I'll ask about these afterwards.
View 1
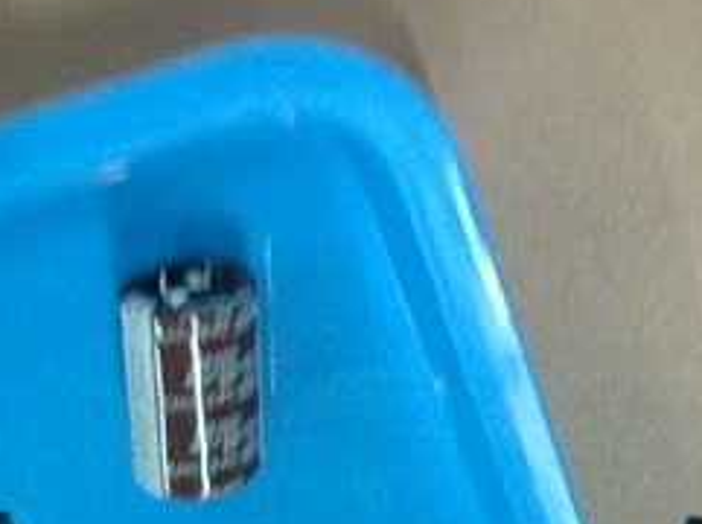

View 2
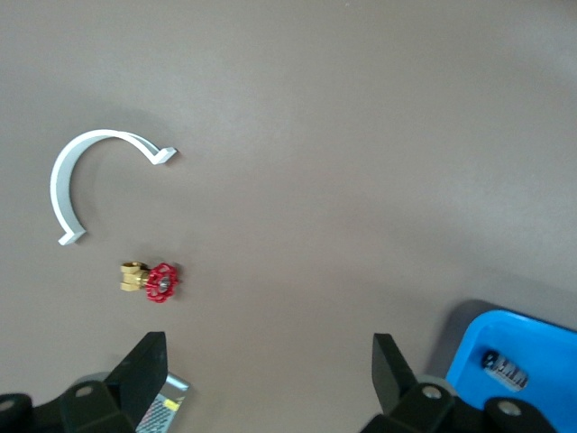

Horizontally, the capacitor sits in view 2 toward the right.
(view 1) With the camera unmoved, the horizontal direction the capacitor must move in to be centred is right.
